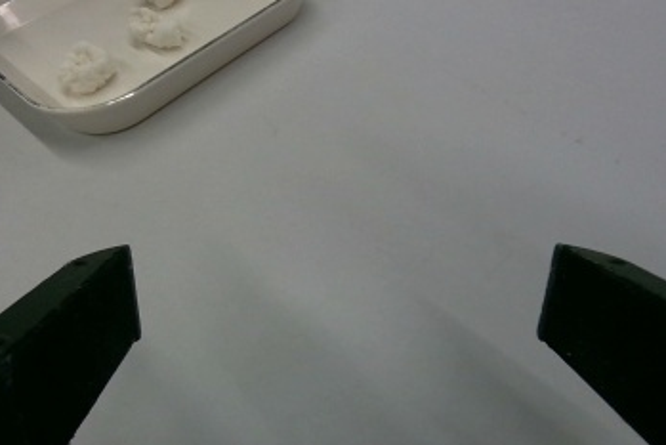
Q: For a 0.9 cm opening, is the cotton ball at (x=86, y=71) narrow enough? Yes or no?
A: No
